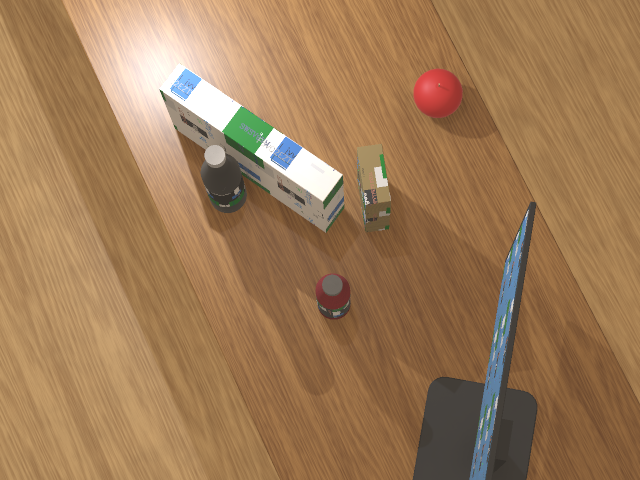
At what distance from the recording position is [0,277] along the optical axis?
10.392 ft

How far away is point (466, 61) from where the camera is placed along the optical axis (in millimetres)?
3245

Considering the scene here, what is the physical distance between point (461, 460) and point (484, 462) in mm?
358

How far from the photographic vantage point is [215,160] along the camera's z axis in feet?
7.35

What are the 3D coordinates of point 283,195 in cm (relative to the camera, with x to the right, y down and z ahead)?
(-5.7, -6.9, 240.4)

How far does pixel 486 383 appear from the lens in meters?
2.27

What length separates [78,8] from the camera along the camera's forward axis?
2546 millimetres

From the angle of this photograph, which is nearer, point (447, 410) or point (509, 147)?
point (447, 410)

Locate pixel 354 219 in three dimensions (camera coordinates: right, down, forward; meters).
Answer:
(0.055, -0.033, 2.454)

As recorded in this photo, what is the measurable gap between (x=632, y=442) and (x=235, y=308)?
647mm

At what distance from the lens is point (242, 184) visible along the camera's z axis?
7.819 feet

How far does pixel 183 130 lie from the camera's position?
8.078 feet

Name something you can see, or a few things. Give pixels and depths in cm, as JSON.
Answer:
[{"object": "bottle", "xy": [223, 180], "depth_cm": 230.5}]

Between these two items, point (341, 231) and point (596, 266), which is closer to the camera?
point (341, 231)

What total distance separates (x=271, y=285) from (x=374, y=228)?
0.18 meters

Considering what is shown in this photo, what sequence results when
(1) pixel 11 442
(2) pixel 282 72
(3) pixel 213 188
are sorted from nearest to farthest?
(3) pixel 213 188, (2) pixel 282 72, (1) pixel 11 442

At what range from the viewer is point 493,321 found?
7.912 feet

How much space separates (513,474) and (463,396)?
14.0 cm
